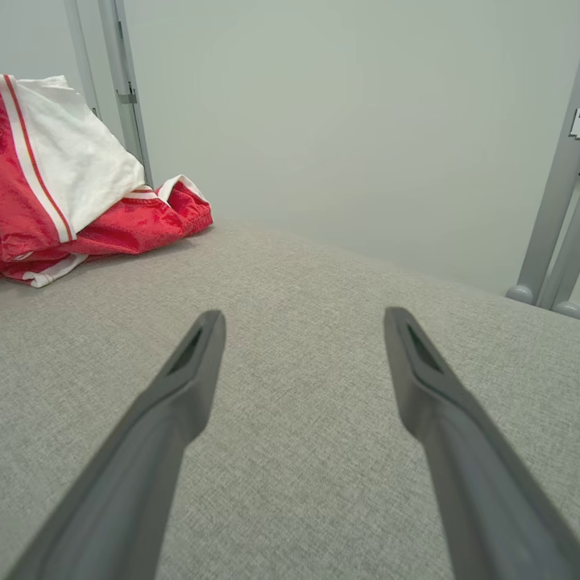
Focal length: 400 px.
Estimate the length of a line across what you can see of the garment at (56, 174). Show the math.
Physical size: about 20.0 cm
Edges: (53, 77), (61, 275)
Size in the image = sqrt((61 - 53)^2 + (275 - 77)^2) = 198 px
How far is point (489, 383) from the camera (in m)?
0.24
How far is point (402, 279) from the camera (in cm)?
38.1
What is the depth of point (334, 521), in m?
0.17
